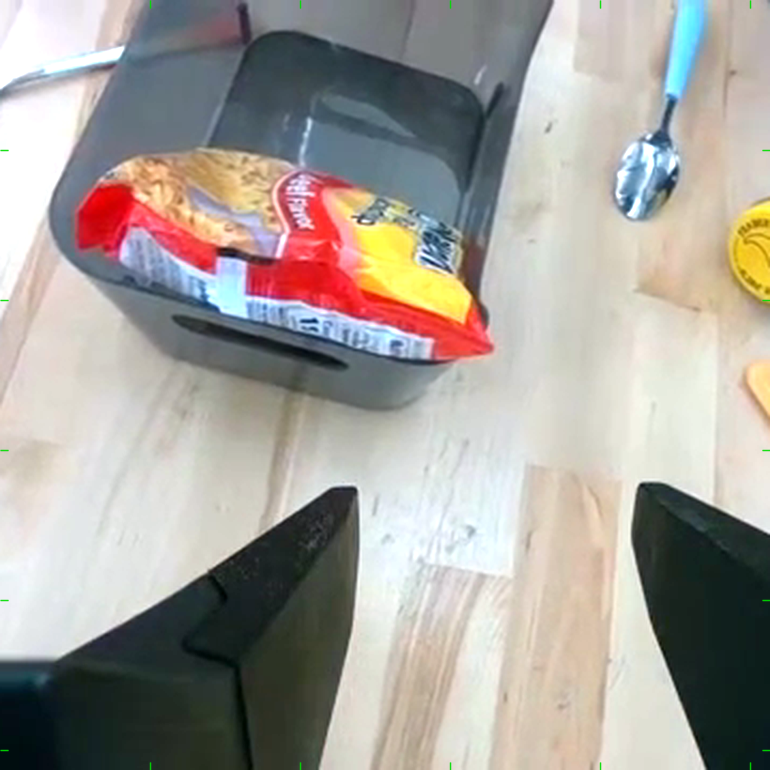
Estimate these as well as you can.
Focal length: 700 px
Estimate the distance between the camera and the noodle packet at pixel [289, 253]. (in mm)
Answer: About 187 millimetres
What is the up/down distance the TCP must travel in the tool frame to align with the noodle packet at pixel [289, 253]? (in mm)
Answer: 27 millimetres up
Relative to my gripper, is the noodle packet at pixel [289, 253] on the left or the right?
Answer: Left
